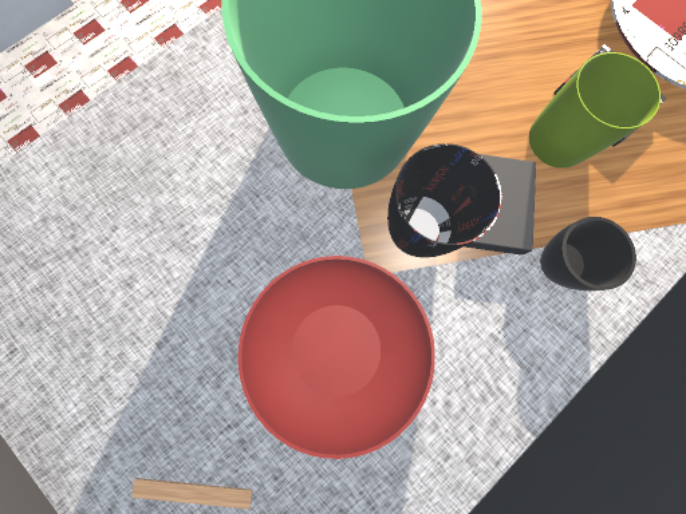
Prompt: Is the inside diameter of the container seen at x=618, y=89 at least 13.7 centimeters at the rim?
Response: nope

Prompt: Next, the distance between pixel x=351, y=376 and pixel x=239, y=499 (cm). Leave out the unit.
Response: 13.7

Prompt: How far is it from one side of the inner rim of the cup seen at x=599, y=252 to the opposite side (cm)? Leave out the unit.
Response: 5.7

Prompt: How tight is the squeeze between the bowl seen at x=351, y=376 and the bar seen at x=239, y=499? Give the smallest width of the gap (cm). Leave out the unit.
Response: 6.7

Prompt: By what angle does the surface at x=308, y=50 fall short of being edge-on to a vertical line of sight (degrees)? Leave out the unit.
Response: 7

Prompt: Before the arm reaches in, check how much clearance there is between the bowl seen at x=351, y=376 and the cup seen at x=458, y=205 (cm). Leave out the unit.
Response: 2.3

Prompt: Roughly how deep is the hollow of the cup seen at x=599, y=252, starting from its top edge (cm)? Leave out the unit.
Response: 4.9

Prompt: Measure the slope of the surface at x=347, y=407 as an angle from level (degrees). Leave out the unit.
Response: 32

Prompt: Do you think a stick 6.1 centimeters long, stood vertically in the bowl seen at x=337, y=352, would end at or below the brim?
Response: nope

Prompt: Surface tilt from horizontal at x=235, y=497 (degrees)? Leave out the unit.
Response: 1

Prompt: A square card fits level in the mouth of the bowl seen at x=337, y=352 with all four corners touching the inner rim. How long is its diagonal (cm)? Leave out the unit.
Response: 15.1

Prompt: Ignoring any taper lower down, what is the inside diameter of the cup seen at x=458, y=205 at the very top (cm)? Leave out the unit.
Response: 7.3

